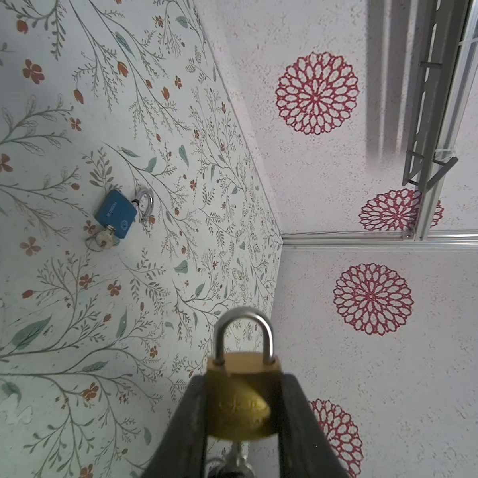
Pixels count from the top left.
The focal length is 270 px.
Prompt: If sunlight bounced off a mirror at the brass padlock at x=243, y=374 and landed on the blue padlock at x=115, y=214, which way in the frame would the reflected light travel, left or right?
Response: Left

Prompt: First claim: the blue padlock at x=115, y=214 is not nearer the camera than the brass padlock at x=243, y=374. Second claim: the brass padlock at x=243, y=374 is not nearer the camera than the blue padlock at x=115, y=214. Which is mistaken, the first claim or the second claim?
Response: The second claim

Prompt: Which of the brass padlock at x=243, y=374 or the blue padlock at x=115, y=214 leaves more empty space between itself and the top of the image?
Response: The brass padlock

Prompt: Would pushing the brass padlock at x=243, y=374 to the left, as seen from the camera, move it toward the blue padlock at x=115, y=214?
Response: Yes

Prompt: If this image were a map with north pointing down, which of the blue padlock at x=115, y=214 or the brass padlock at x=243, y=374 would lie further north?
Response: The brass padlock

